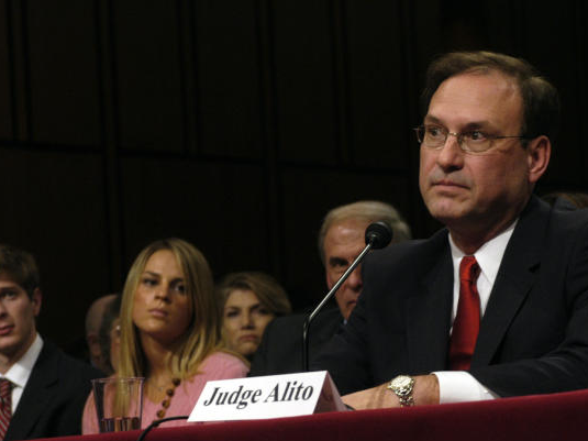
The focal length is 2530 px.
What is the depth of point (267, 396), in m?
3.189
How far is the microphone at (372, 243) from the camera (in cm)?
418.4
